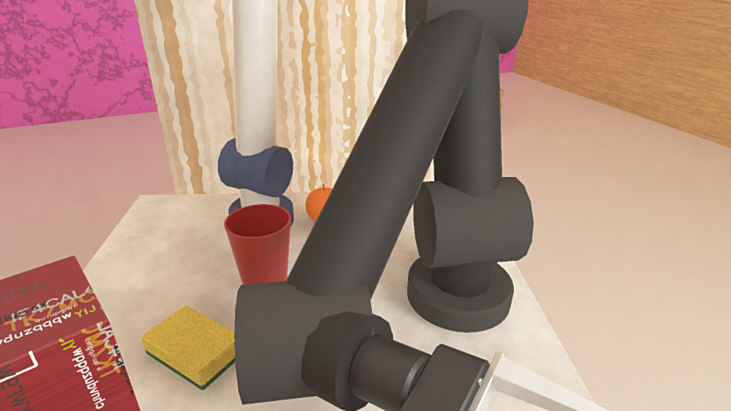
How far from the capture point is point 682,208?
2.18 metres

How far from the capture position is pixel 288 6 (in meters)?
0.91

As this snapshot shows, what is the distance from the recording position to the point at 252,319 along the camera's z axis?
381mm

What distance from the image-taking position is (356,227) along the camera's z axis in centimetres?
42.0

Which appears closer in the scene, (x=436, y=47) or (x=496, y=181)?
(x=436, y=47)

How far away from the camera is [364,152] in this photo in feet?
1.48

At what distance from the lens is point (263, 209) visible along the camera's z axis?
629 millimetres

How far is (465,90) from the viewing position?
516 millimetres

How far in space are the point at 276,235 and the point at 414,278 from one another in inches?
7.35

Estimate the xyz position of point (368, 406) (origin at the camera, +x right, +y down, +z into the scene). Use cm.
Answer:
(0.3, 20.9, 47.9)

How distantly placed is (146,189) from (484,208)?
2.13 m

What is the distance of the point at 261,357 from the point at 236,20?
18.44 inches

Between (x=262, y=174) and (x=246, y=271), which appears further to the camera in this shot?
(x=262, y=174)

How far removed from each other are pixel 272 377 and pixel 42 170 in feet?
8.72

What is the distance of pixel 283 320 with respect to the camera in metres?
0.38

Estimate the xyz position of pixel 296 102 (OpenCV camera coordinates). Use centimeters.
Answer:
(-15.0, -22.4, 100.3)

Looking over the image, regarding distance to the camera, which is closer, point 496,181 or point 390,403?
point 390,403
